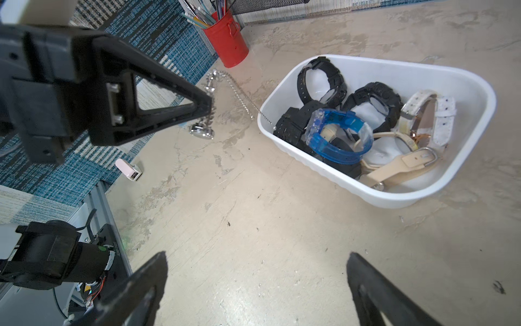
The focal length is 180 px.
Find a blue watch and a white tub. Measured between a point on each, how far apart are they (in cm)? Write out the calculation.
Blue watch: pixel (324, 117), depth: about 23.0 cm
White tub: pixel (409, 77), depth: about 23.4 cm
Offset across the image: about 12.1 cm
Depth offset = 23.4 - 23.0 = 0.4 cm
Straight-line distance = sqrt(offset across the image^2 + depth offset^2) = sqrt(12.1^2 + 0.4^2) = 12.1 cm
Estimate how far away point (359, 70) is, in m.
0.277
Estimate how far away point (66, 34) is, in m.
0.090
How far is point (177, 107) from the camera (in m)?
0.166
